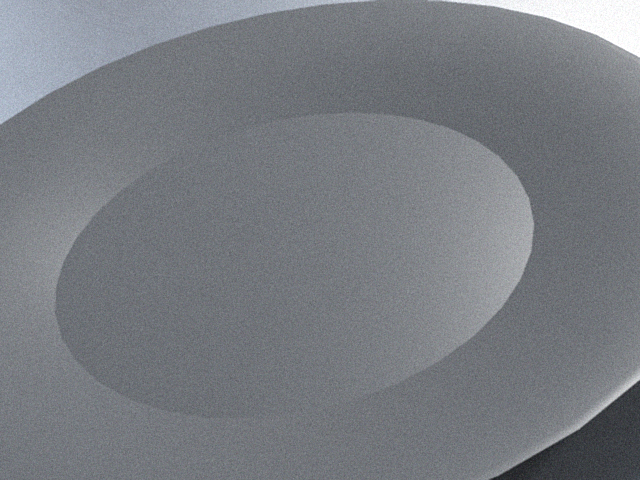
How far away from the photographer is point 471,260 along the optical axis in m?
0.375

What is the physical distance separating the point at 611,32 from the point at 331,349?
0.634ft

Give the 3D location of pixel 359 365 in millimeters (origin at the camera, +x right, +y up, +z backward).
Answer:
(11, -35, -348)

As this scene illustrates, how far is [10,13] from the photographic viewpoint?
0.588 metres

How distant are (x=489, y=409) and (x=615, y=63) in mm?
159

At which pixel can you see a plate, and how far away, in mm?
(322, 249), 393 mm

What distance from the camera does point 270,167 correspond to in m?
0.435

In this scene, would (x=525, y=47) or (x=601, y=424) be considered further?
(x=525, y=47)

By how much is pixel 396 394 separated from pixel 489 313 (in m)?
0.040

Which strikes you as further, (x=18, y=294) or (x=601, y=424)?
(x=18, y=294)

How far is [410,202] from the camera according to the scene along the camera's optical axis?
0.404 m

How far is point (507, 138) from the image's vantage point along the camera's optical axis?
1.376ft

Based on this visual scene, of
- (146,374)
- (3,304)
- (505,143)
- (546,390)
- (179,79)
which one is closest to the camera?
(546,390)

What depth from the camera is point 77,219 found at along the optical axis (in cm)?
42.9

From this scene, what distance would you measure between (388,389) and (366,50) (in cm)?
17.3

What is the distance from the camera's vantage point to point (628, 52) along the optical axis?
42.3cm

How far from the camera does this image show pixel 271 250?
39.7cm

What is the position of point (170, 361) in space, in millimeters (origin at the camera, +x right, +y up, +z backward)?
(-43, -35, -363)
